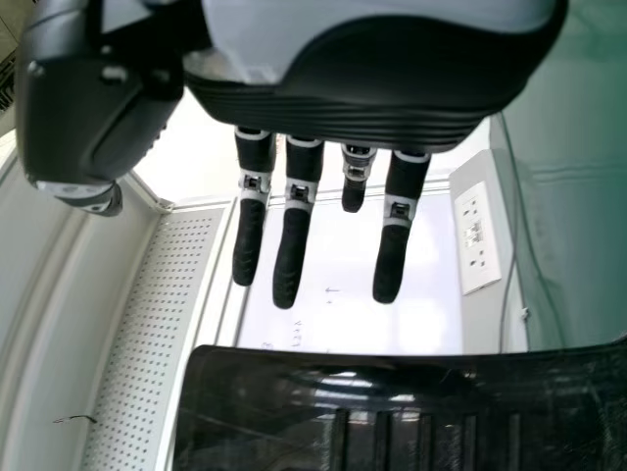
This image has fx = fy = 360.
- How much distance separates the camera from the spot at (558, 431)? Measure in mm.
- Roughly 98 millimetres.
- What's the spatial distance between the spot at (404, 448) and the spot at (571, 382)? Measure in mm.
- Somewhere around 69 millimetres.
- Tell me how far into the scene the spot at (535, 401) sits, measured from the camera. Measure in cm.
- 10.7 centimetres or so.
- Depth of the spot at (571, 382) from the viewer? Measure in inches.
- Approximately 4.1 inches.
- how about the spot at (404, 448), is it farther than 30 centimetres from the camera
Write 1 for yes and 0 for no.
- 0
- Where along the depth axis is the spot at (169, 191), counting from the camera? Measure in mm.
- Maybe 674 millimetres.
